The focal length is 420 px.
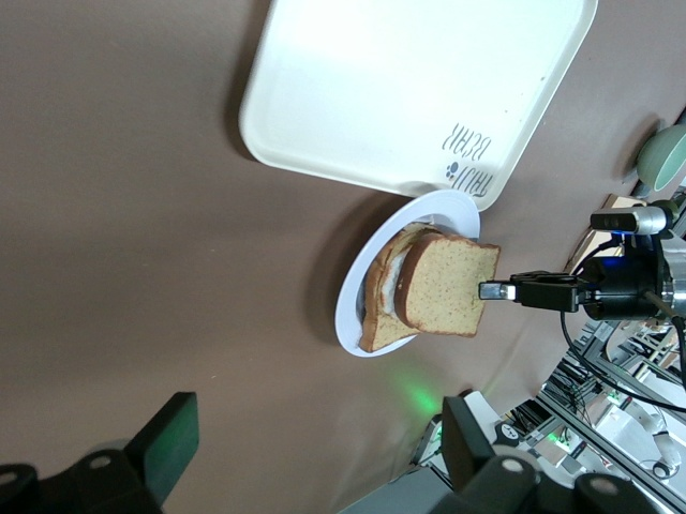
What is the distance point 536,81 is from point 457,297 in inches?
10.47

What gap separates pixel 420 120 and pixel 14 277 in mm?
339

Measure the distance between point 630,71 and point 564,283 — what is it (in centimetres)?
39.1

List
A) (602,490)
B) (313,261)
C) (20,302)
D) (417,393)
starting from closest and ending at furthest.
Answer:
1. (602,490)
2. (20,302)
3. (313,261)
4. (417,393)

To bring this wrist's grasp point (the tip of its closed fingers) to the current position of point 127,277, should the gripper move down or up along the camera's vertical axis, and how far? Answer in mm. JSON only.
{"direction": "up", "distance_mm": 51}

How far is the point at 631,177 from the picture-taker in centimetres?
88.3

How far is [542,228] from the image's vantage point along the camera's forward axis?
72.1cm

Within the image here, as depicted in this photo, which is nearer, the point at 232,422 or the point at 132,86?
the point at 132,86

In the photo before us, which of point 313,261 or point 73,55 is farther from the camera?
point 313,261

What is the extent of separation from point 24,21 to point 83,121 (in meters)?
0.049

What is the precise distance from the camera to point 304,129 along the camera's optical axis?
1.046 ft

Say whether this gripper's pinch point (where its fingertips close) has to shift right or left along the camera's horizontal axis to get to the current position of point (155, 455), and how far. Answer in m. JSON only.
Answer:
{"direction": "left", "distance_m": 0.045}

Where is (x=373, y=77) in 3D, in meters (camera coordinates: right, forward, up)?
(0.022, 0.334, 0.149)

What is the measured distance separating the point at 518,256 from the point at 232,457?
0.544 metres

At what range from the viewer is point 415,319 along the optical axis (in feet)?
1.510

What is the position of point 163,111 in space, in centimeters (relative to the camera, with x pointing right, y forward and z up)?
(-11.3, 25.4, 9.2)

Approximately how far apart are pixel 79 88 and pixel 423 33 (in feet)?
0.847

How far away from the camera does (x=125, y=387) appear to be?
0.342 metres

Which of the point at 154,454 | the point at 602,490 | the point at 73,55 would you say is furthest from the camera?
the point at 73,55

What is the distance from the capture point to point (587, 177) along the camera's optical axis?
72.9 cm

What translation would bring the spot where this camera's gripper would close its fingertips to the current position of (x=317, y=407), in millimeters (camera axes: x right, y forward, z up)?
(-28, 390, -133)

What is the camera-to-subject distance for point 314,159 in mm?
339

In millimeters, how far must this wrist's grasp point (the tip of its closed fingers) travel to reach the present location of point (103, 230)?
198

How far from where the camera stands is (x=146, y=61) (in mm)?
235

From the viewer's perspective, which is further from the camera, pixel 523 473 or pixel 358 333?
pixel 358 333

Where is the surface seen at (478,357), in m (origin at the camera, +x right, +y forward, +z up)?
(0.273, 0.857, -0.197)

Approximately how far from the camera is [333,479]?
28.07 inches
